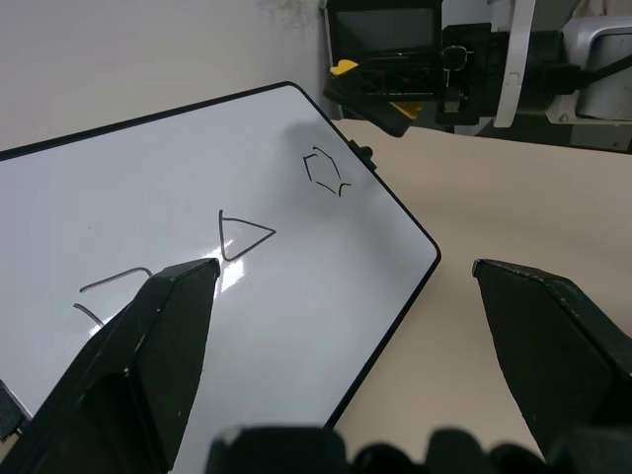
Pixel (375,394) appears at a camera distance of 216 millimeters.
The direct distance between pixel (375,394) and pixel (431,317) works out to 74 millimeters.
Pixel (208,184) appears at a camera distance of 229 millimeters.
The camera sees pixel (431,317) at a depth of 265 millimeters.
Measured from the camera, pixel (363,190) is 304 millimeters away.
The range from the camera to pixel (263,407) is 183 millimeters.
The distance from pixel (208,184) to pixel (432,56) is 152 millimeters.
